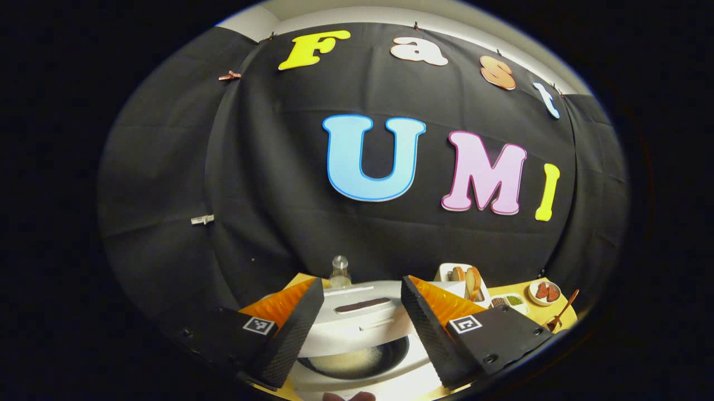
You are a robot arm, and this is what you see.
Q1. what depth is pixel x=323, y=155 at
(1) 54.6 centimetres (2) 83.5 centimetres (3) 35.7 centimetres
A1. (1) 54.6 centimetres

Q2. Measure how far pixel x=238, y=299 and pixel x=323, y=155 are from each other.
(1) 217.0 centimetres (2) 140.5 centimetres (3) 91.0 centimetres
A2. (3) 91.0 centimetres

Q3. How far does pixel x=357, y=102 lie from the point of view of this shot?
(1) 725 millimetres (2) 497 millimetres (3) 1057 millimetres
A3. (2) 497 millimetres

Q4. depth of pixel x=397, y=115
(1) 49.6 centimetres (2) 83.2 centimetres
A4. (1) 49.6 centimetres

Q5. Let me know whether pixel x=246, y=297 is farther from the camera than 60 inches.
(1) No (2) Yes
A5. (1) No

